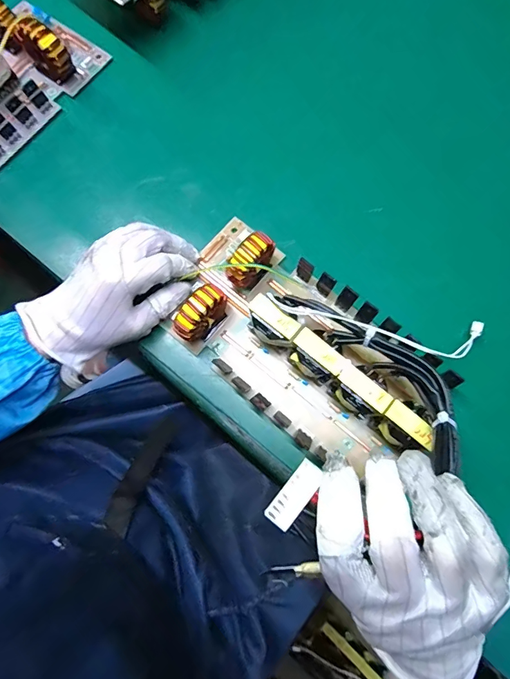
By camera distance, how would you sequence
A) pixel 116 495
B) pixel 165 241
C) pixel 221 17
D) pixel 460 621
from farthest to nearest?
pixel 221 17
pixel 116 495
pixel 165 241
pixel 460 621

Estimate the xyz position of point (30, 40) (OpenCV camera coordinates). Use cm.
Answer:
(-22.0, -29.6, 41.7)

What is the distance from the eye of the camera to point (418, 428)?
316 millimetres

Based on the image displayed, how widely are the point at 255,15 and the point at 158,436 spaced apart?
1.615 ft

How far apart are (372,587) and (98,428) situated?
1.177ft

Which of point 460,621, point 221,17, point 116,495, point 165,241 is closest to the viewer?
point 460,621

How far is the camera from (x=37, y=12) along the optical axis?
0.465 meters

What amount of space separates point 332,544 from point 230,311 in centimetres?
23.7

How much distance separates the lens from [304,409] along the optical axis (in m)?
0.372

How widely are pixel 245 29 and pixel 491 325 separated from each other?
42.4cm

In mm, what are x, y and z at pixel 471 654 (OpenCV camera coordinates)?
(127, 184, 241)

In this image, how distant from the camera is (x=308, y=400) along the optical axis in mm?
373

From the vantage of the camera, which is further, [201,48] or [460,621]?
[201,48]

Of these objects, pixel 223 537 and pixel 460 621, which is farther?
pixel 223 537

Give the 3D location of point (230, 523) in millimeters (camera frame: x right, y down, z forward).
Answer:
(-24, 193, 447)

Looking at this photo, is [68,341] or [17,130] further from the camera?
[17,130]

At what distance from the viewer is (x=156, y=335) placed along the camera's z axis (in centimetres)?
39.6

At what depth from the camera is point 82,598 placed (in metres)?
0.252

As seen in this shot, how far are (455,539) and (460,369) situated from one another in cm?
22.6

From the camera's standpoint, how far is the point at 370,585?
0.664 feet

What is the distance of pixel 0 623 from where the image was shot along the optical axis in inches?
8.14

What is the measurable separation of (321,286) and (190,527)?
0.281 meters

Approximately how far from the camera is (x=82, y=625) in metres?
0.237
